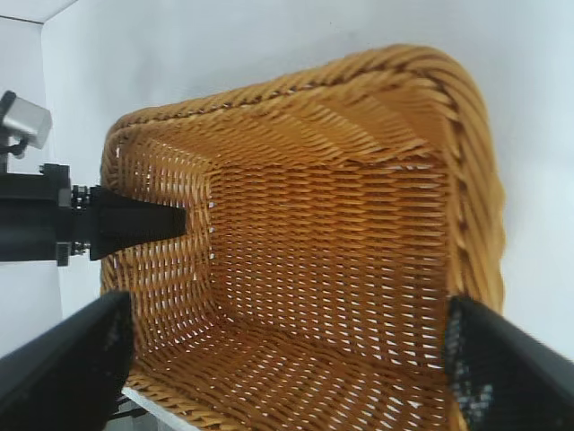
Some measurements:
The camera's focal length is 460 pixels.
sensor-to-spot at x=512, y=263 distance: 273 mm
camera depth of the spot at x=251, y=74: 403 mm
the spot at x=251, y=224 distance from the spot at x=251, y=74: 131 mm
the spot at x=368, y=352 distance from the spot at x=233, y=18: 303 mm
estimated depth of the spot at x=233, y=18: 413 mm
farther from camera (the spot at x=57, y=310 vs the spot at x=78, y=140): The spot at x=57, y=310
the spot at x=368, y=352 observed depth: 329 mm
